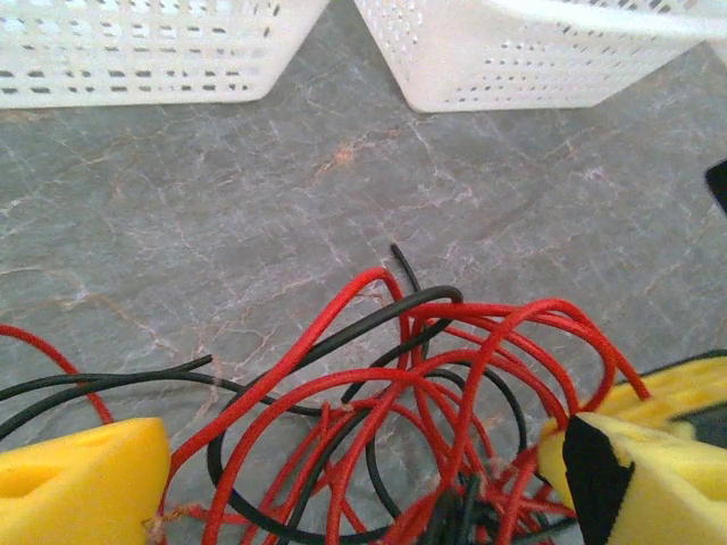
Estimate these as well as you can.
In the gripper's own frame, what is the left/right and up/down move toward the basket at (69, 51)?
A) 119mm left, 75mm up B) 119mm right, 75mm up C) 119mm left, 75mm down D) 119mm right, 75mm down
A)
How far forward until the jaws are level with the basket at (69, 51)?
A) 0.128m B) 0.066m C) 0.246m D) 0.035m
A)
